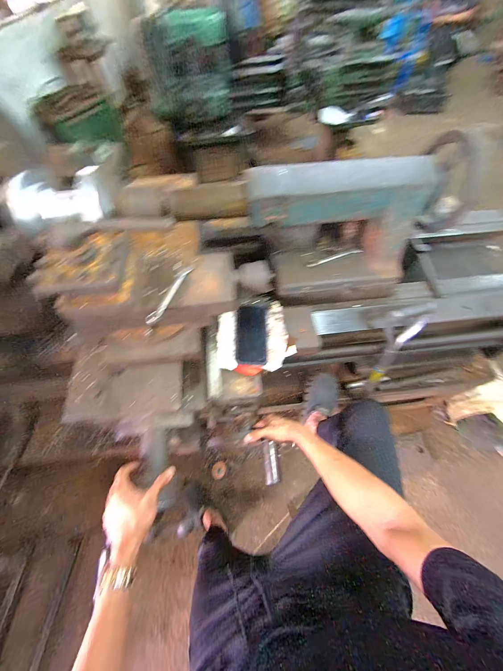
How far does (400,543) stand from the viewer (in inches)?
13.26

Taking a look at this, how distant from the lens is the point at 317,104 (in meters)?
1.97

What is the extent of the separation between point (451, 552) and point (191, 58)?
269.1 cm

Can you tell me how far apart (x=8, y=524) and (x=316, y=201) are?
160.8 centimetres

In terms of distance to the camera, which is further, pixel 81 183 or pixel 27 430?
pixel 27 430

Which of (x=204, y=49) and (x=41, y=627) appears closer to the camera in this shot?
(x=41, y=627)

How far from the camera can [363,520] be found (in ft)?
1.32

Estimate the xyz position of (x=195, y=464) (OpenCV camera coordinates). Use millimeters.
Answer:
(-278, 645, 1279)

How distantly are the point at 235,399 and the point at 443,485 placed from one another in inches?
54.10

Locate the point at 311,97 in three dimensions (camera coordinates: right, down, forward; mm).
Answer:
(448, -1790, 1920)

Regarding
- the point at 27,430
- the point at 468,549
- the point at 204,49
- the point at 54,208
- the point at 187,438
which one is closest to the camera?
the point at 54,208

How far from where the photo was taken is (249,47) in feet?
5.75

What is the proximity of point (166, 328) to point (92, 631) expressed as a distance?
0.46 meters

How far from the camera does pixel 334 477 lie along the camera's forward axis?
46.8cm

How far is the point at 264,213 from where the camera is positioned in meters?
0.62

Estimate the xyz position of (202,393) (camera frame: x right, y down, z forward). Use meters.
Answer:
(-0.110, 0.130, 0.573)

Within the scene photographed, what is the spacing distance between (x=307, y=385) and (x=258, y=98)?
89.57 inches

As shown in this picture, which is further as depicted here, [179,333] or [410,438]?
[410,438]

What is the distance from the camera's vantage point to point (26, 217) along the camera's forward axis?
1.601ft

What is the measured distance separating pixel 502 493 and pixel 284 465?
1.08 meters

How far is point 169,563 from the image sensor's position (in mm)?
1105

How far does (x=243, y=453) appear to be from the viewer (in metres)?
1.28

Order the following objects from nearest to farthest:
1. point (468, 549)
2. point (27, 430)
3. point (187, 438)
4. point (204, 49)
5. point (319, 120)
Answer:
point (187, 438) → point (27, 430) → point (468, 549) → point (204, 49) → point (319, 120)
